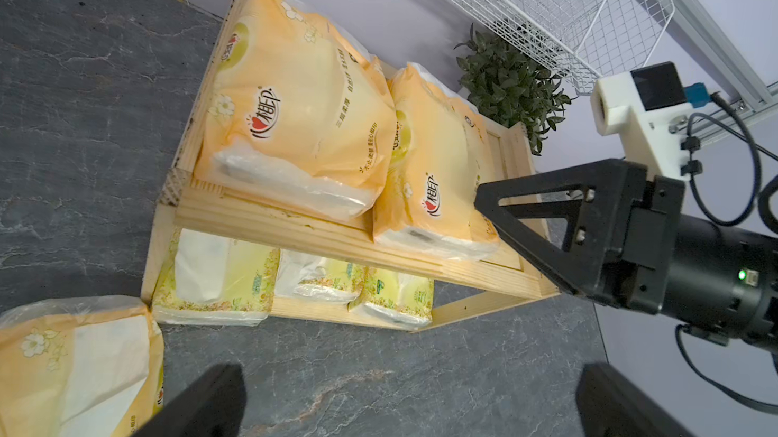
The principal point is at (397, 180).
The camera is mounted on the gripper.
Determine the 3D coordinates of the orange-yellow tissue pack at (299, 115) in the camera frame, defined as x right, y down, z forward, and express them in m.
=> -0.057, -0.034, 0.197
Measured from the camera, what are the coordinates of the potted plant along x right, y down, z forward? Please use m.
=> 0.153, -0.118, 0.491
